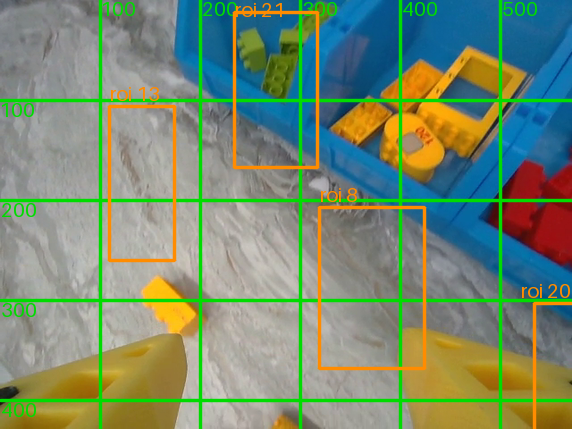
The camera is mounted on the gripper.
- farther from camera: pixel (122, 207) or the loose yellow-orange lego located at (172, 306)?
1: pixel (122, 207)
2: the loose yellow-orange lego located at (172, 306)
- 1
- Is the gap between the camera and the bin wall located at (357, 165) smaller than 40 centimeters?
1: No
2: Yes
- 2
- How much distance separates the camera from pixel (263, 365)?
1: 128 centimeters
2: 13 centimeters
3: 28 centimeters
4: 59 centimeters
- 3
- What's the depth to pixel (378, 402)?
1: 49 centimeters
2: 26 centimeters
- 2
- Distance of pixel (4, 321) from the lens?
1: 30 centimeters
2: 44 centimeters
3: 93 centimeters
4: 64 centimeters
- 1
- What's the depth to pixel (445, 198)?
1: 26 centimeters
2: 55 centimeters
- 1
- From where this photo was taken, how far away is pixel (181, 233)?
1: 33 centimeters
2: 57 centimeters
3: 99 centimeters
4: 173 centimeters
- 1
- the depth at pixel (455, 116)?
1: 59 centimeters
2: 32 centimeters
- 2
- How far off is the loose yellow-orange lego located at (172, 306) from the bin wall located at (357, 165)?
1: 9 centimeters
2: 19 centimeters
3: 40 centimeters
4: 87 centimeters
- 2
